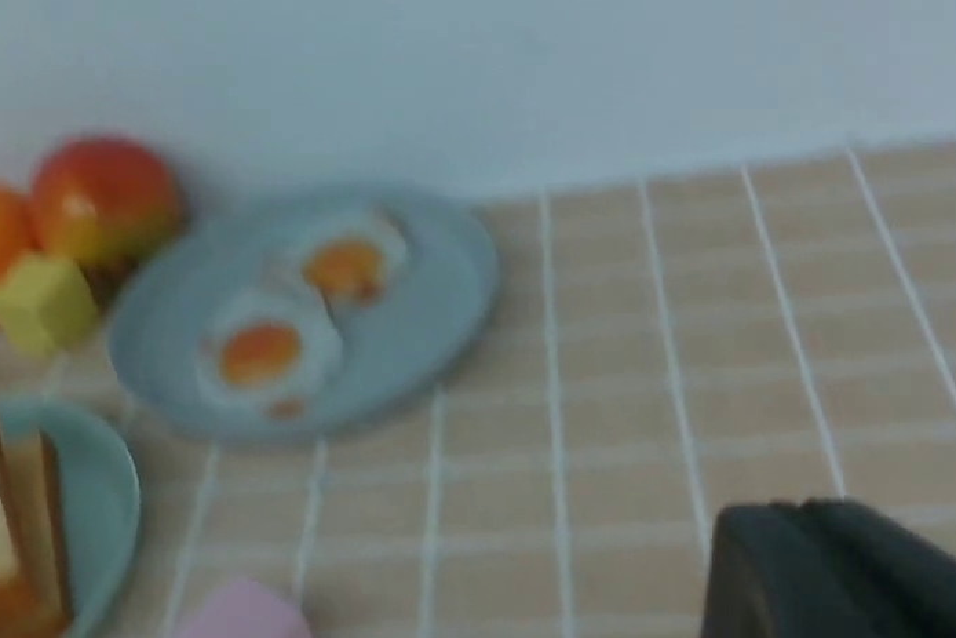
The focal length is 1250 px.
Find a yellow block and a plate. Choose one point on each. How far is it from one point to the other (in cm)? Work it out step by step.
Yellow block: at (42, 299), depth ≈ 60.1 cm
Plate: at (409, 334), depth ≈ 56.7 cm
Difference across the image ≈ 17.5 cm
Depth difference = 60.1 − 56.7 = 3.4 cm
Distance = √(difference across the image² + depth difference²) = √(17.5² + 3.4²) = 17.8 cm
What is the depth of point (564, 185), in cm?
64.4
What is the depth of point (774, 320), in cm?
52.2
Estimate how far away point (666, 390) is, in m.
0.50
